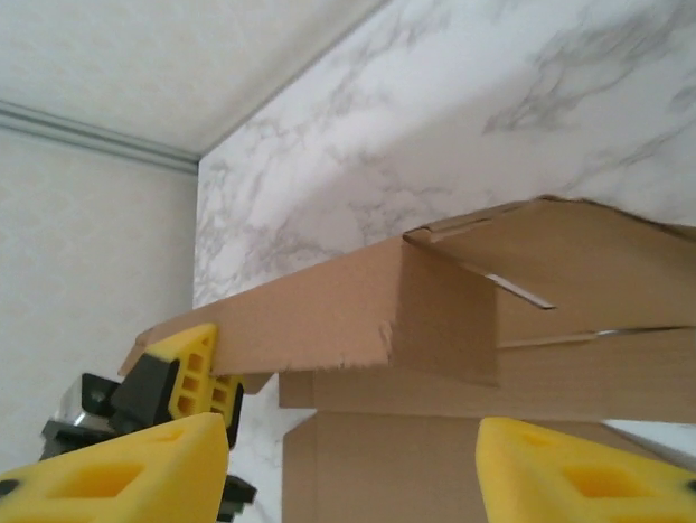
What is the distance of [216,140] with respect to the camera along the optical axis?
2.370 feet

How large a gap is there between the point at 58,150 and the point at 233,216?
313mm

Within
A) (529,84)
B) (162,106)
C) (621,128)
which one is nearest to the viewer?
(621,128)

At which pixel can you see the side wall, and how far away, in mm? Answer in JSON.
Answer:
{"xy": [328, 319], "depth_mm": 173}

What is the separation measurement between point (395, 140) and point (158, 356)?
0.868 ft

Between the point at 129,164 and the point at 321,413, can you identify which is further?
the point at 129,164

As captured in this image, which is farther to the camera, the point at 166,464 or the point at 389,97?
the point at 389,97

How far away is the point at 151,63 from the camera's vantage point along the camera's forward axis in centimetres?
54.6

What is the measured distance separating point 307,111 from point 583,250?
1.400 feet

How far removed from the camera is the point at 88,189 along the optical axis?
0.71 m

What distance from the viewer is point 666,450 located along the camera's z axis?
0.708 feet

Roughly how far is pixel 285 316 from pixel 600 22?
257mm

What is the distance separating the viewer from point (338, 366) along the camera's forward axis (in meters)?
0.16

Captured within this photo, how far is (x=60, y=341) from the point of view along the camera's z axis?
64.2 cm

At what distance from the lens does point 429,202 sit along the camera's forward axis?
0.35 meters

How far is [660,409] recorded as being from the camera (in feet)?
0.72

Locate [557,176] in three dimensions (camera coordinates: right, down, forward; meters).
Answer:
(0.132, -0.053, 0.275)

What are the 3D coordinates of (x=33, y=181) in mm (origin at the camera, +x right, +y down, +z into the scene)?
(-471, -119, 656)
